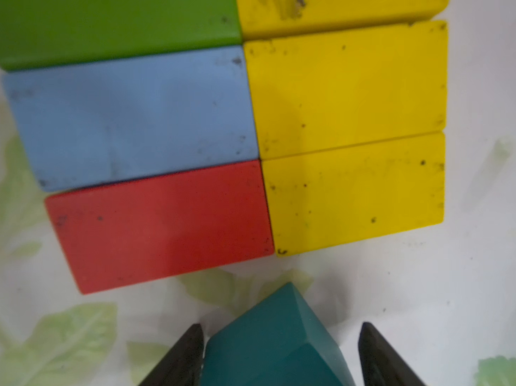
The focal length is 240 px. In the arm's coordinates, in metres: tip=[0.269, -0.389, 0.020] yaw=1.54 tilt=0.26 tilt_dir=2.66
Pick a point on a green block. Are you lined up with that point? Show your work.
Green block: pixel (275, 370)
Where the gripper would land: (284, 338)
Offset right in the picture ~ -0.005 m
Offset up in the picture ~ 0.010 m, after correcting for the viewing angle (in raw pixels, the point is below the landing spot)
Picture right, in the arm's axes = (cos(yaw), sin(yaw)) = (cos(1.54), sin(1.54)) = (0.031, 1.000)
Picture up, in the arm's axes = (-sin(yaw), cos(yaw)) = (-1.000, 0.031)
Move = offset right * picture right + offset up * picture up = -0.005 * (0.031, 1.000) + 0.010 * (-1.000, 0.031) = (-0.010, -0.005) m
Goal = tip + move = (0.269, -0.389) + (-0.010, -0.005) = (0.259, -0.394) m
Length of the move = sqrt((-0.010)**2 + (-0.005)**2) = 0.011 m
Lined up (within 0.02 m)? 0.011 < 0.02, so yes
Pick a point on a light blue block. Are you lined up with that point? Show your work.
Light blue block: pixel (113, 120)
Where the gripper would land: (284, 338)
Offset right in the picture ~ -0.047 m
Offset up in the picture ~ 0.078 m
Picture right, in the arm's axes = (cos(yaw), sin(yaw)) = (cos(1.54), sin(1.54)) = (0.031, 1.000)
Picture up, in the arm's axes = (-sin(yaw), cos(yaw)) = (-1.000, 0.031)
Move = offset right * picture right + offset up * picture up = -0.047 * (0.031, 1.000) + 0.078 * (-1.000, 0.031) = (-0.079, -0.045) m
Goal = tip + move = (0.269, -0.389) + (-0.079, -0.045) = (0.190, -0.434) m
Length of the move = sqrt((-0.079)**2 + (-0.045)**2) = 0.091 m
Lined up (within 0.02 m)? 0.091 >= 0.02, so no
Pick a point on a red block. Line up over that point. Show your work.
Red block: pixel (155, 228)
Where the gripper would land: (284, 338)
Offset right in the picture ~ -0.041 m
Offset up in the picture ~ 0.049 m
Picture right, in the arm's axes = (cos(yaw), sin(yaw)) = (cos(1.54), sin(1.54)) = (0.031, 1.000)
Picture up, in the arm's axes = (-sin(yaw), cos(yaw)) = (-1.000, 0.031)
Move = offset right * picture right + offset up * picture up = -0.041 * (0.031, 1.000) + 0.049 * (-1.000, 0.031) = (-0.050, -0.039) m
Goal = tip + move = (0.269, -0.389) + (-0.050, -0.039) = (0.219, -0.428) m
Length of the move = sqrt((-0.050)**2 + (-0.039)**2) = 0.063 m
Lined up to begin with (within 0.02 m)? 0.063 >= 0.02, so no
